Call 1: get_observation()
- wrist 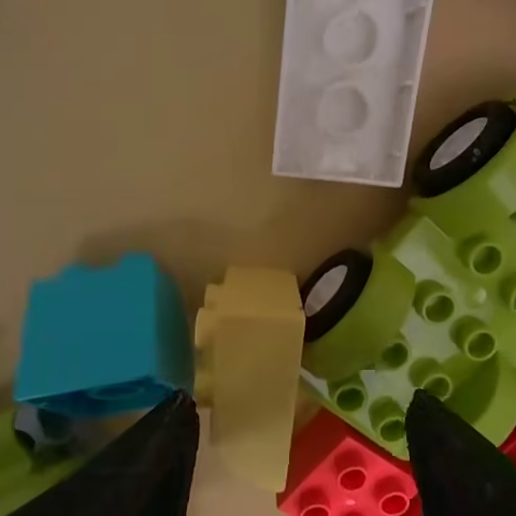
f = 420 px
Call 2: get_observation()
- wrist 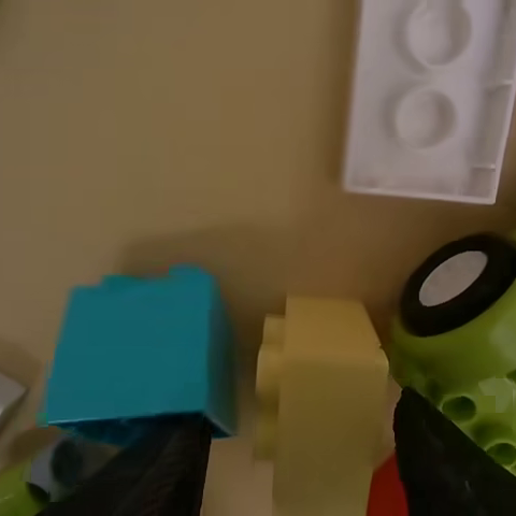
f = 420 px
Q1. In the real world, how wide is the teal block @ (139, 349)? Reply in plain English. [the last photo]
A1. The span of the teal block @ (139, 349) from edge to edge is 3.8 cm.

